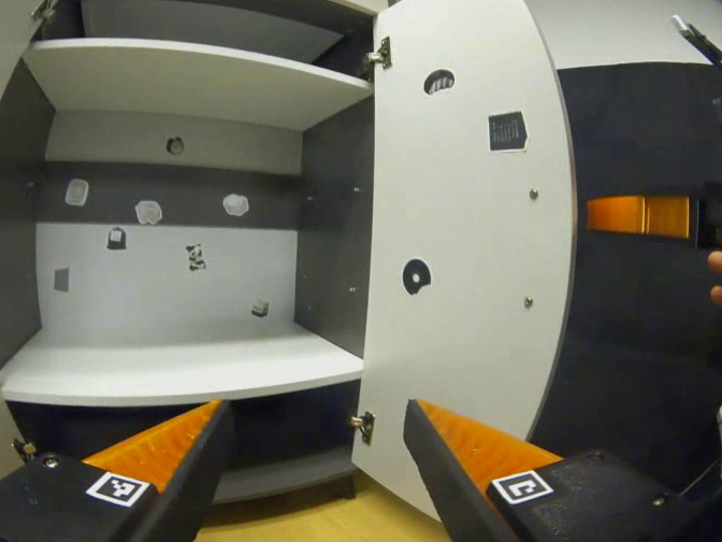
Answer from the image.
Query: If I'm looking through this camera, how far away is the spot at [473, 409]?
Result: approx. 10.9 inches
Query: Camera-to-cabinet at [192, 370] range?
Result: approx. 14.2 inches
Query: Check whether the distance from the camera to the spot at [387, 307] exceeds 9.1 inches.
Result: yes
